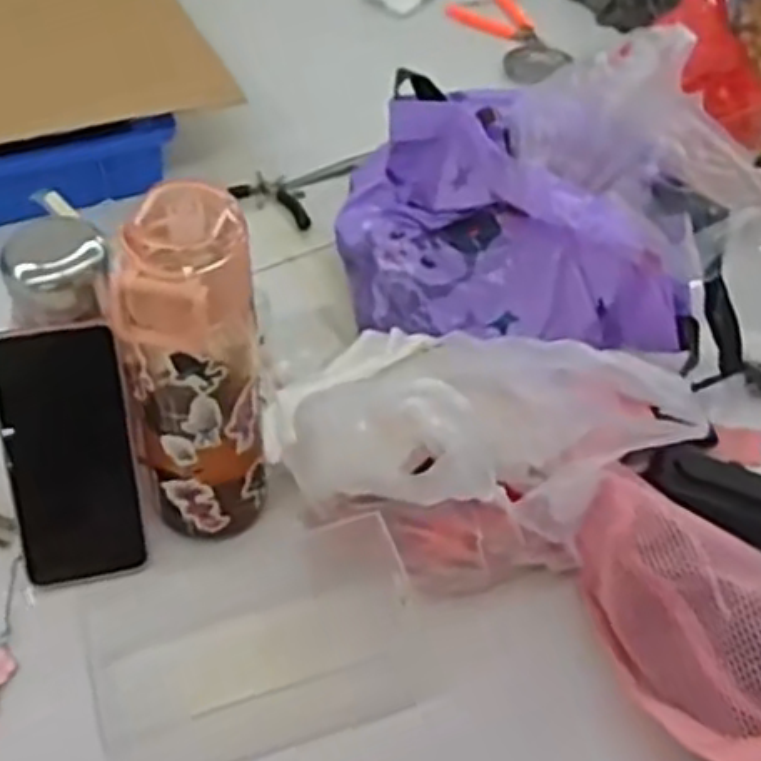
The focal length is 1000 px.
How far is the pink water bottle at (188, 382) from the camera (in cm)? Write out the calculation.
Endpoints: (170, 181), (209, 540)
Physical size ≈ 21.1 cm
Size in pixels = √((209 − 170)² + (540 − 181)²) = 361 px
Depth = focal length × physical size / size in pixels = 1000 × 21.1 / 361 = 58.4 cm
